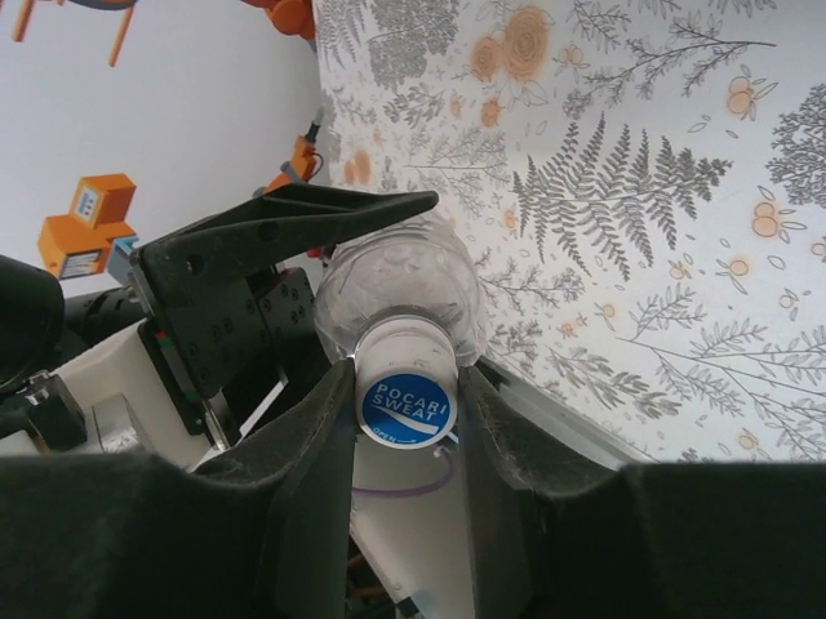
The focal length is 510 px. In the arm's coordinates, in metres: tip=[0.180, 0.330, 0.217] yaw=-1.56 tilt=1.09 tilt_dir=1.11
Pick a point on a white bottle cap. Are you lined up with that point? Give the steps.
White bottle cap: at (405, 357)
Where the gripper would land if it went straight down: (776, 256)
Gap right in the picture ≈ 0.008 m, after correcting for the viewing angle (in raw pixels, the point is left of the landing spot)
Gap up in the picture ≈ 0.011 m, after correcting for the viewing angle (in raw pixels, the point is below the landing spot)
Picture right, in the arm's axes = (cos(yaw), sin(yaw)) = (cos(-1.56), sin(-1.56)) = (0.011, -1.000)
Picture up, in the arm's axes = (-sin(yaw), cos(yaw)) = (1.000, 0.011)
Move = gap right * picture right + gap up * picture up = 0.008 * (0.011, -1.000) + 0.011 * (1.000, 0.011) = (0.011, -0.008) m
New position = tip + move = (0.180, 0.330) + (0.011, -0.008) = (0.191, 0.322) m
Length of the move = sqrt(0.011^2 + (-0.008)^2) = 0.014 m
Lined up (within 0.02 m)? 0.014 < 0.02, so yes
